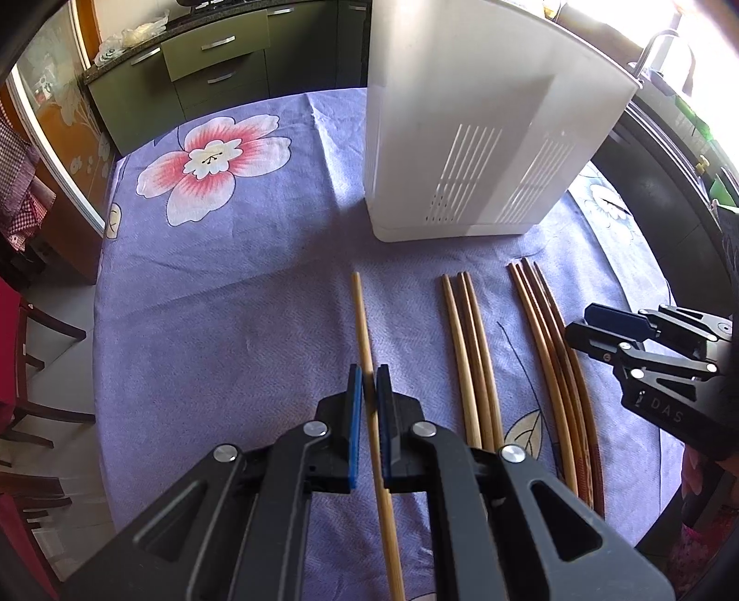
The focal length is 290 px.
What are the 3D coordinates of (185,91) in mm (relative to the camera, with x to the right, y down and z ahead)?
(-885, -1014, 876)

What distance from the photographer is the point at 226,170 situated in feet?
0.700

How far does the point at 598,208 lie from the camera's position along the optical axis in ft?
0.797

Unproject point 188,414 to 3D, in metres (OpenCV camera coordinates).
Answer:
(-0.105, 0.066, 0.132)

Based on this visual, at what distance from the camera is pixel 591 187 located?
0.260 meters

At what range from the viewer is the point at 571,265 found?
0.199 meters

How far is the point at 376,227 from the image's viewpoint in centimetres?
17.5

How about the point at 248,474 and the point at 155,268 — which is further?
the point at 155,268

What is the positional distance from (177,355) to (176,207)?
0.434 feet

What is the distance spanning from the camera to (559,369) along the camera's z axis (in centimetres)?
15.6

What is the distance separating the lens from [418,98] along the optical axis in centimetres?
9.0

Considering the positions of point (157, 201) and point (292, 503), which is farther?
point (157, 201)

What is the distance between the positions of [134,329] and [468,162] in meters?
0.231

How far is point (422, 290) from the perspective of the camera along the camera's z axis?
0.176m

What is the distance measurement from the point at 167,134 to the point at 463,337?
0.393m

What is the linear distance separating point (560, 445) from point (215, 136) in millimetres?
409

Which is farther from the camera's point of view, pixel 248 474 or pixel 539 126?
pixel 539 126
